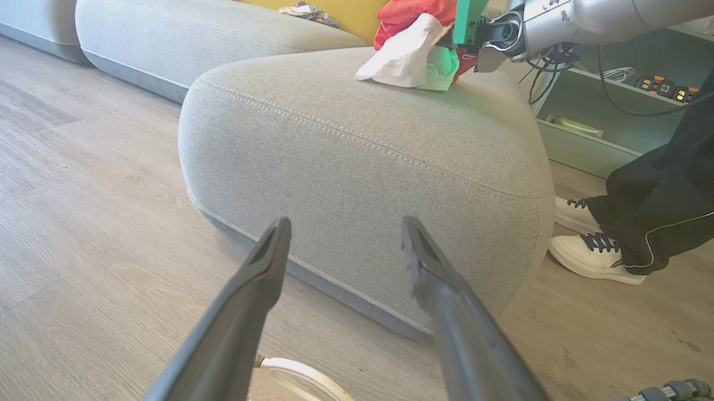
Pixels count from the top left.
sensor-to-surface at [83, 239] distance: 53.4 centimeters
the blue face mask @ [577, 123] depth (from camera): no blue face mask in view
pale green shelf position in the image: [586, 149]
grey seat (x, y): [361, 149]
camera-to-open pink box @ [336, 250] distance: no open pink box in this image
